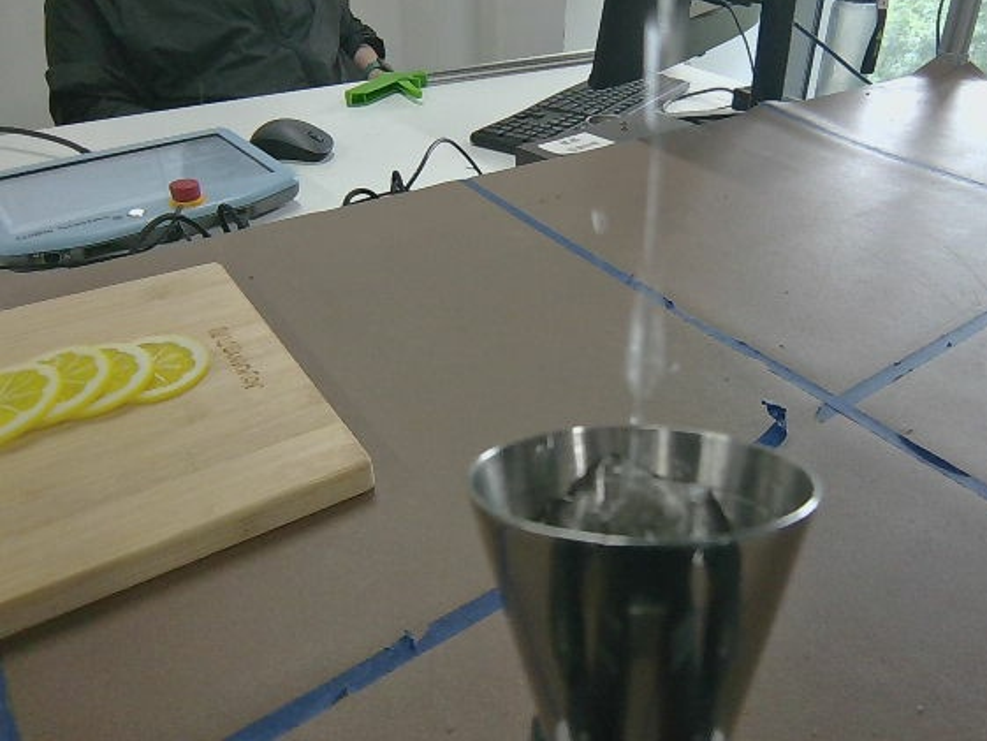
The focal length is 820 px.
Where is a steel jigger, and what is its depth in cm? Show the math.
Position in the image: (643, 572)
Edge pixels: (497, 581), (787, 581)
Size in the image = 787 − 497 = 290 px
Real size ≈ 4.9 cm
Distance = focal length × real size ÷ size in the image = 820 × 4.9 ÷ 290 = 13.9 cm
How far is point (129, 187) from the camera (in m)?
0.866
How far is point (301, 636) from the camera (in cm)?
31.3
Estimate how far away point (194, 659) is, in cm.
30.2
